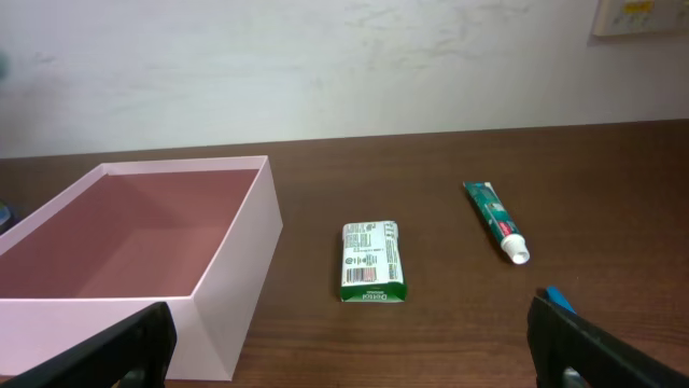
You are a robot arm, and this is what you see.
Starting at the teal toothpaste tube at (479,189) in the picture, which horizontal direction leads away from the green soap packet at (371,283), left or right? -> right
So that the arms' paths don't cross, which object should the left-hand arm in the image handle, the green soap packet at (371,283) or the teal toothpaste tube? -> the green soap packet
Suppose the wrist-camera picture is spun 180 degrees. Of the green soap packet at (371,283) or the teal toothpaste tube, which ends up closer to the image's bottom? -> the teal toothpaste tube
